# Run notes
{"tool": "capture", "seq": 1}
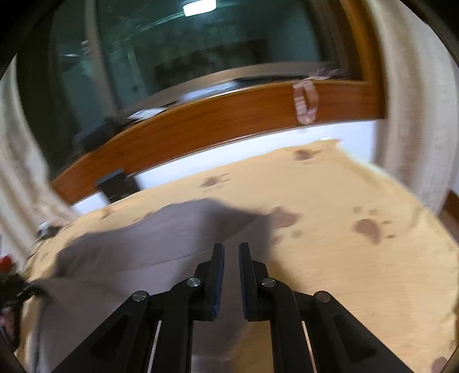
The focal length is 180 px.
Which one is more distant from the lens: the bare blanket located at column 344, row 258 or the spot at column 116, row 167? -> spot at column 116, row 167
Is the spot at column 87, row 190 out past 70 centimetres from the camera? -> No.
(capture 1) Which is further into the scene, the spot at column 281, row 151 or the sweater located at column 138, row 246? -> spot at column 281, row 151
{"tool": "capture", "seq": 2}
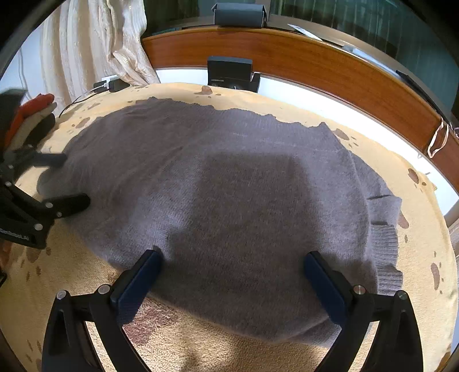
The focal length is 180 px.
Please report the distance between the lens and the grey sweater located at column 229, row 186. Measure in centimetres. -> 14.4
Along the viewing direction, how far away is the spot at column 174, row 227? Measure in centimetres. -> 11.8
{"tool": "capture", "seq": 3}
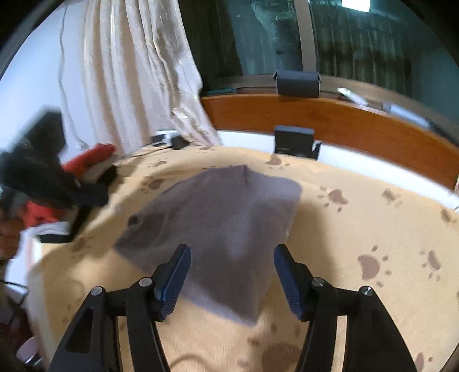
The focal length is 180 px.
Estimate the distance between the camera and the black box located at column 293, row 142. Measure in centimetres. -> 39.5
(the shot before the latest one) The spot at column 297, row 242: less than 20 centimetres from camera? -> Yes.
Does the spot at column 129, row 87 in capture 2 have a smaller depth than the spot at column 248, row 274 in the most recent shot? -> No.
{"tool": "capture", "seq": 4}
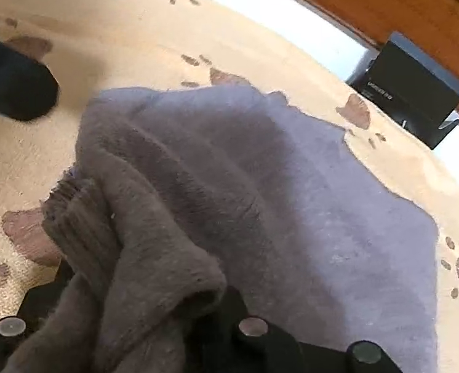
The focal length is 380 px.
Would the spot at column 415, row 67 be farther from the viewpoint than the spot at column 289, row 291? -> Yes.
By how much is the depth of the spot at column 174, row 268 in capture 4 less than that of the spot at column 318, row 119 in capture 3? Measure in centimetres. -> 26.3
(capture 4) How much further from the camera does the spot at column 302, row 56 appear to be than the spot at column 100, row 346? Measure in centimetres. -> 29.4
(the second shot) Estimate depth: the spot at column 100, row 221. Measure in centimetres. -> 11.8
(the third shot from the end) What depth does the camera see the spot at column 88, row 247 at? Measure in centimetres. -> 10.3
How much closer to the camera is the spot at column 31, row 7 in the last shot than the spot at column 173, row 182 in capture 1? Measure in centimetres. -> 14.8
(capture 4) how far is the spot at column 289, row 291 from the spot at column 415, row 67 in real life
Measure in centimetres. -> 27.8
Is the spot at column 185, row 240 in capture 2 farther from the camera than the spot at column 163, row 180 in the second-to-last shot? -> No.
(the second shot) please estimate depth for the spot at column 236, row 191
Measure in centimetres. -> 14.1
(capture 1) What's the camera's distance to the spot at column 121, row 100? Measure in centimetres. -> 38.9
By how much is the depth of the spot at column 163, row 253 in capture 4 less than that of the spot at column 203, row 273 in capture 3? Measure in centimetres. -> 10.0
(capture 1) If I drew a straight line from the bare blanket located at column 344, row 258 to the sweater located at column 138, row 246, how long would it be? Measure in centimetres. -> 27.7
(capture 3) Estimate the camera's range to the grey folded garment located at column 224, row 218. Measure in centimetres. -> 25.1
